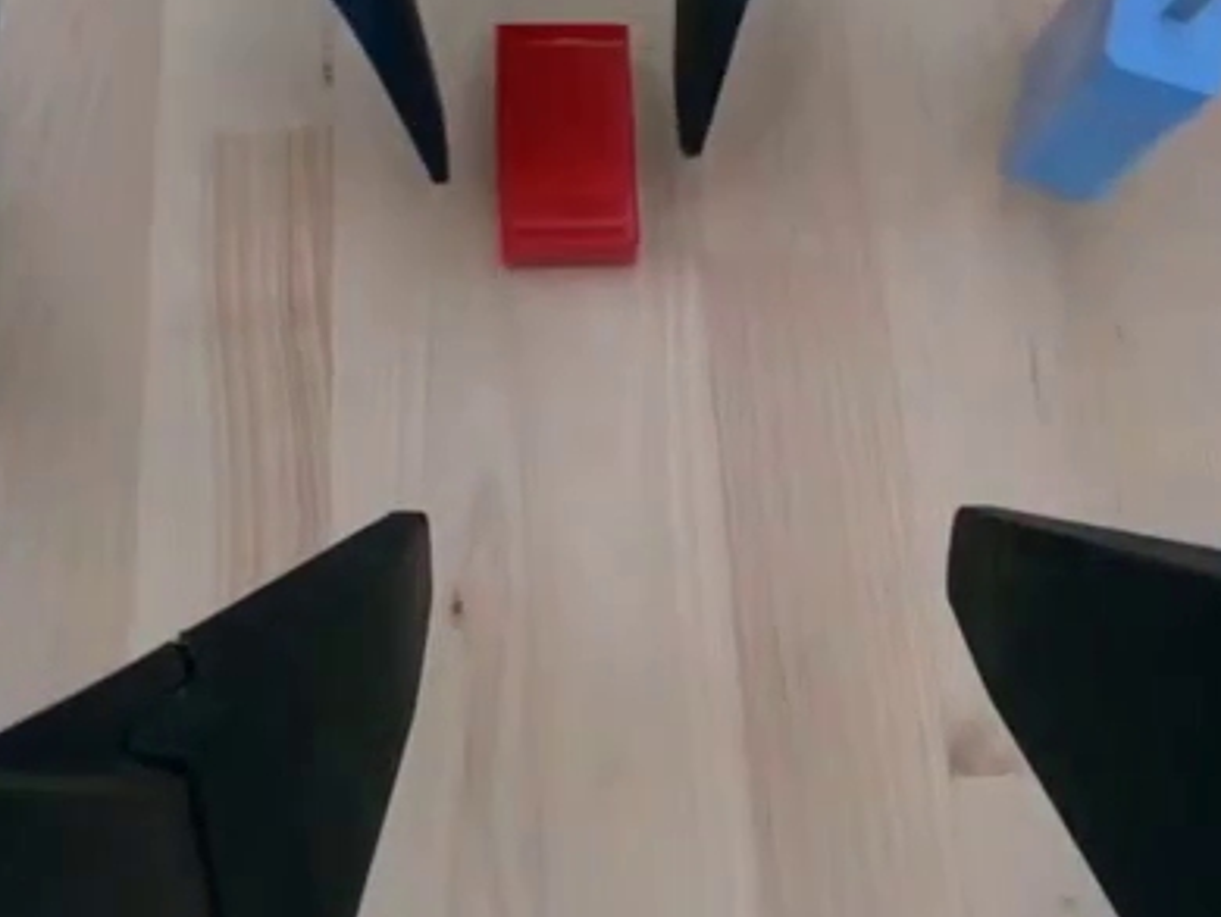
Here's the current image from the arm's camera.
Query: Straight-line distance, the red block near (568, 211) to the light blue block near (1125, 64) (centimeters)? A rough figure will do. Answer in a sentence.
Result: In the real scene, the red block near (568, 211) and the light blue block near (1125, 64) are separated by 13 centimeters, point to point.
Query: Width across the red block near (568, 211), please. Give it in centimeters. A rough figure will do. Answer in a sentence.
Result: To grasp the red block near (568, 211), the gripper must open about 3 centimeters.
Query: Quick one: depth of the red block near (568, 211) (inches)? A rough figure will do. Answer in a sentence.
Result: In this image, the depth of the red block near (568, 211) is roughly 10 inches.
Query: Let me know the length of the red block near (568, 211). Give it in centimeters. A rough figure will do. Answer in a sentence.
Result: From one end to the other, the red block near (568, 211) is roughly 6 centimeters.
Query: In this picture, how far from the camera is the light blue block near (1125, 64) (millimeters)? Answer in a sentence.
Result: The z-distance from the camera to the light blue block near (1125, 64) is 222 millimeters.
